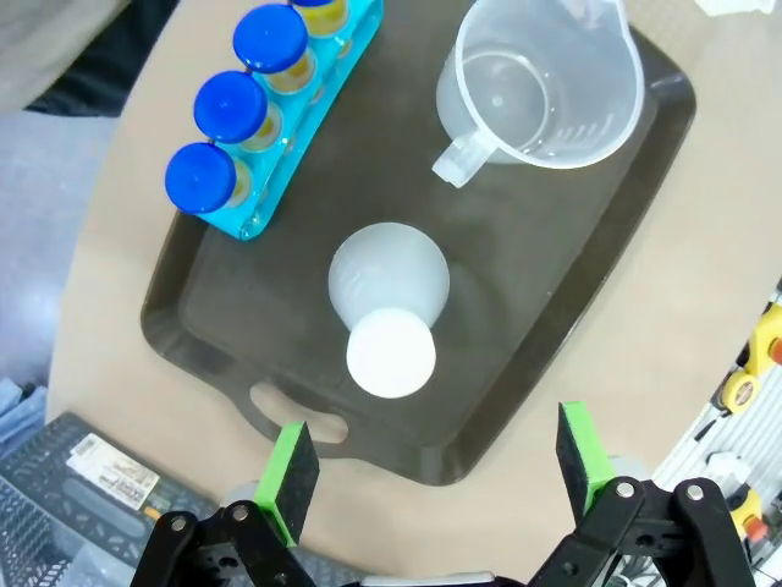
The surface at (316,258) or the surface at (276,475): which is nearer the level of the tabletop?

the surface at (316,258)

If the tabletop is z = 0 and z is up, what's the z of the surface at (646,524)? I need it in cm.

25.3 centimetres

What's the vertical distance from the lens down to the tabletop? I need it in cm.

31.5 centimetres

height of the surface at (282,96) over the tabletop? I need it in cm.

6.4 centimetres

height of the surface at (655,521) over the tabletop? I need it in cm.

25.4 centimetres

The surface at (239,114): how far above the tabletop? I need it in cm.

11.8 centimetres

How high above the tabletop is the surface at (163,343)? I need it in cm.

2.5 centimetres

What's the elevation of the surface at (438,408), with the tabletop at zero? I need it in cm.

0.0 centimetres

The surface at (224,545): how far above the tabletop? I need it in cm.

24.8 centimetres

